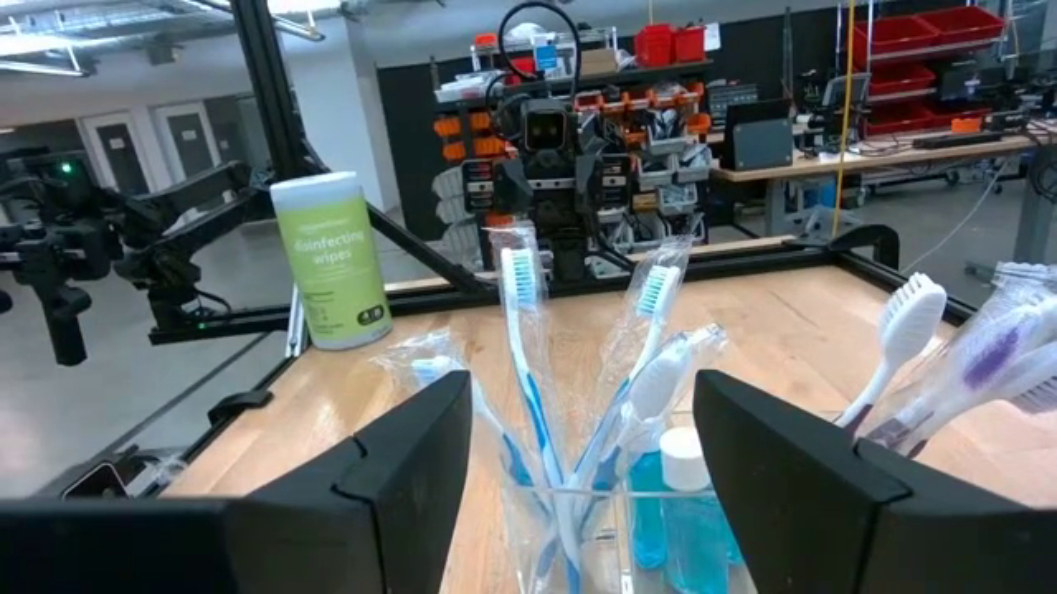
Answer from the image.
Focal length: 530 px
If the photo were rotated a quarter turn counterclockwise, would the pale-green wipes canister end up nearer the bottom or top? bottom
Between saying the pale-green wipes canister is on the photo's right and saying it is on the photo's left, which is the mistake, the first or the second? the first
